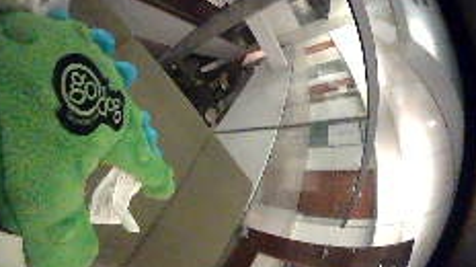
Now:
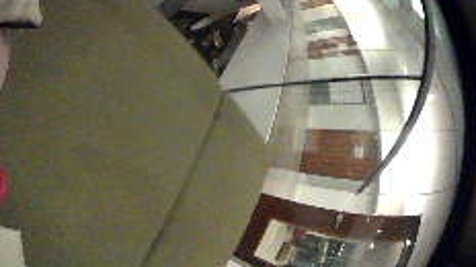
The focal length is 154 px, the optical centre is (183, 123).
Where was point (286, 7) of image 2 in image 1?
[288, 53]
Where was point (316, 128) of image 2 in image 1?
[315, 169]
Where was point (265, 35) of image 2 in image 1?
[266, 81]
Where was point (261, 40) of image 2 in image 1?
[262, 85]
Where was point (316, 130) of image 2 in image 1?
[315, 171]
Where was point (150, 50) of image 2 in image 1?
[162, 103]
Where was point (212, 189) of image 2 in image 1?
[196, 202]
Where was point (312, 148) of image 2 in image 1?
[311, 189]
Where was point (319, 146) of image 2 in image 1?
[317, 187]
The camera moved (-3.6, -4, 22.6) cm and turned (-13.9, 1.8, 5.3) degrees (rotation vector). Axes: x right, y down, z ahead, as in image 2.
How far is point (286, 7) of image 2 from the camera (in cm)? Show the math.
In image 1: (288, 53)
Lens distortion: too large to triangulate
Estimated depth ≈ 362.5 cm
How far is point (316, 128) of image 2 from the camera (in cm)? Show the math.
In image 1: (315, 169)
Lens distortion: too large to triangulate
Estimated depth ≈ 317.0 cm
